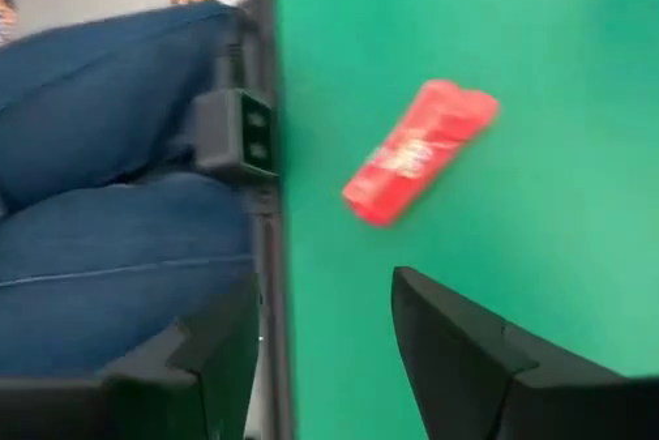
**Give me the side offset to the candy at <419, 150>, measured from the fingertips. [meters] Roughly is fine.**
0.05 to the right

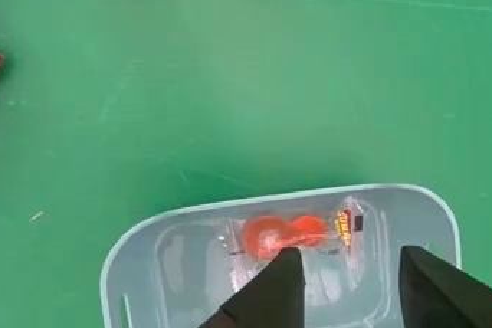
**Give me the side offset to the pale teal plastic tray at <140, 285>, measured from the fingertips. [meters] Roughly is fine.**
0.09 to the left

